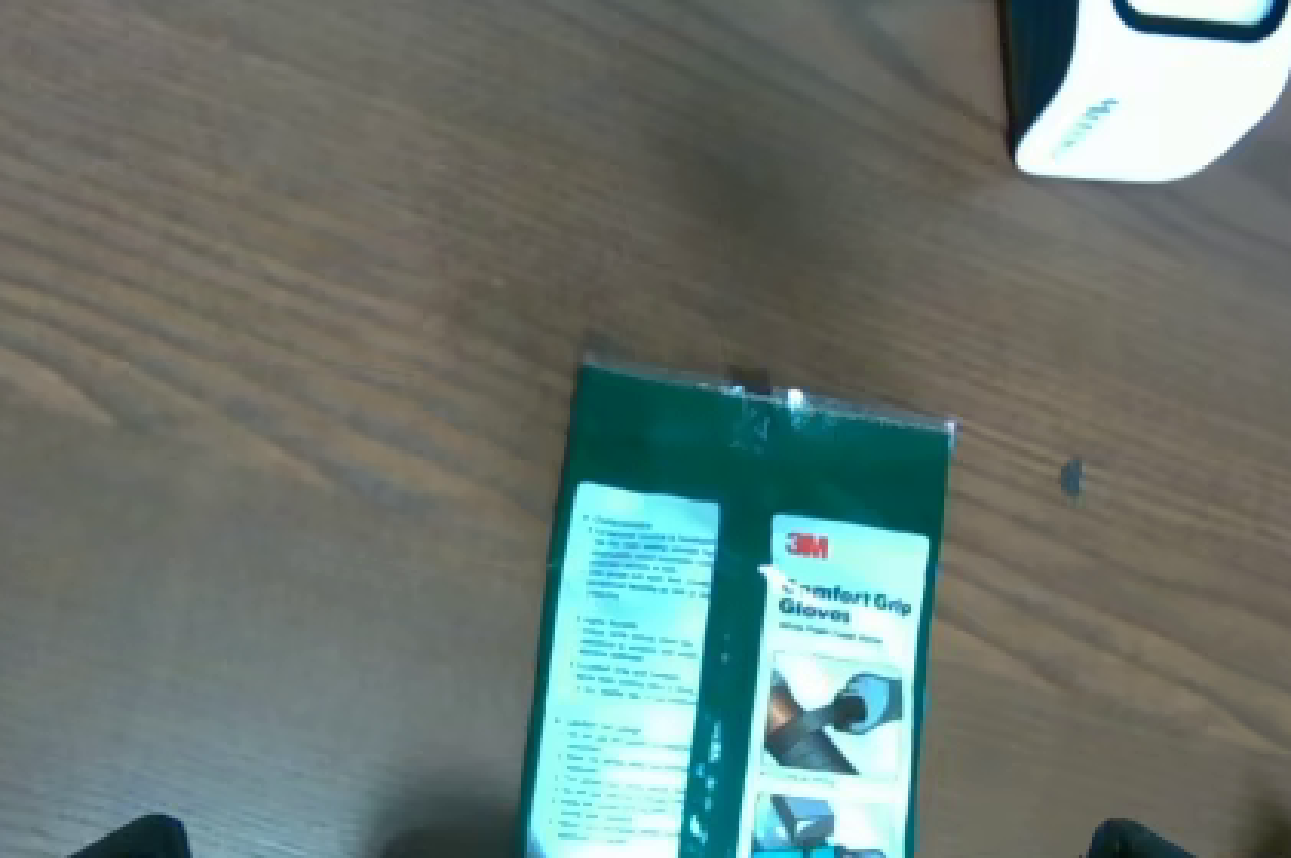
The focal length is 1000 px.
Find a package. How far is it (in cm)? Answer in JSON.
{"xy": [752, 504], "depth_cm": 35.2}
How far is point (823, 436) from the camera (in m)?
0.36
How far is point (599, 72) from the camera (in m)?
0.37
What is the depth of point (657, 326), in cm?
36.2
